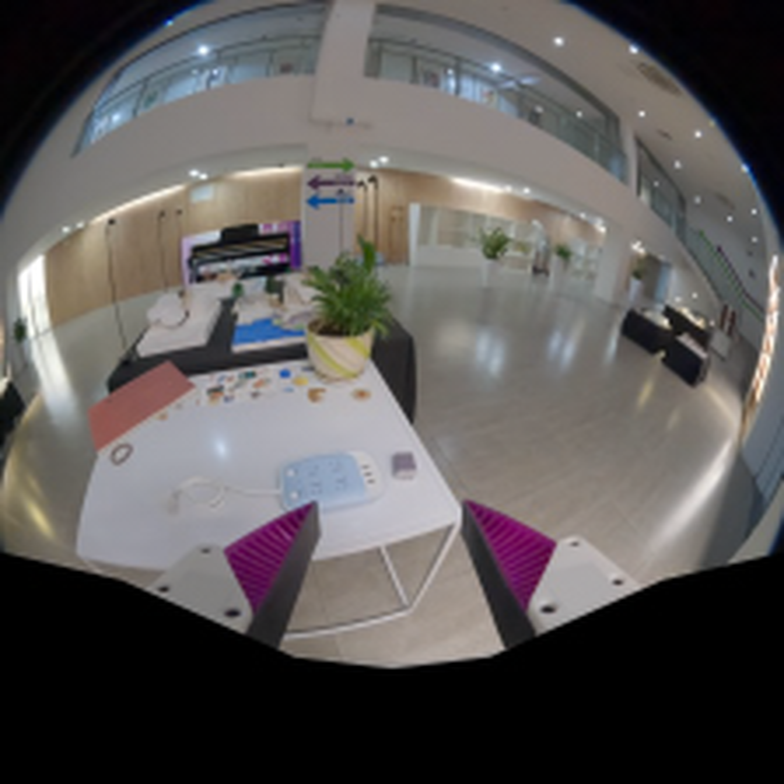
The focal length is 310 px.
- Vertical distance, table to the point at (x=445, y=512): 0 mm.
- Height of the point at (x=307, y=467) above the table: 37 mm.
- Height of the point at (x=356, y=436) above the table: 0 mm.
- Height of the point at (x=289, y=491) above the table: 28 mm.
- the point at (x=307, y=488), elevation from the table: 35 mm.
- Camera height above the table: 465 mm.
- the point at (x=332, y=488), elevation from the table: 36 mm.
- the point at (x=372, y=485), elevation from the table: 23 mm.
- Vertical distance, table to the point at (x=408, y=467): 20 mm.
